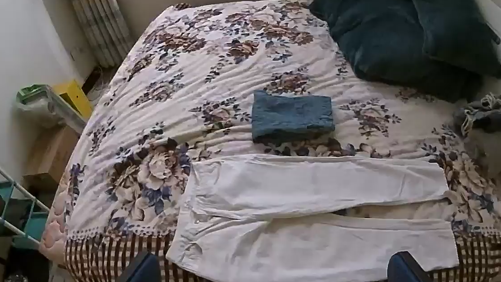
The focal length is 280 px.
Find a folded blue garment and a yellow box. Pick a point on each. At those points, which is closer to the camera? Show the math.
Folded blue garment: pixel (293, 116), depth ≈ 93.9 cm
Yellow box: pixel (74, 96), depth ≈ 152.9 cm
Depths: 93.9 < 152.9
Closer: folded blue garment
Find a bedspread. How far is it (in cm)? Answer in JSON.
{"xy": [199, 78], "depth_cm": 114.2}
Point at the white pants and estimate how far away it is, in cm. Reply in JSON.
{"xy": [315, 213], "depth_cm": 78.1}
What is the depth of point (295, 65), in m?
1.160
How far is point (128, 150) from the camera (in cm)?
94.0
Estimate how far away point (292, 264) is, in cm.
69.2
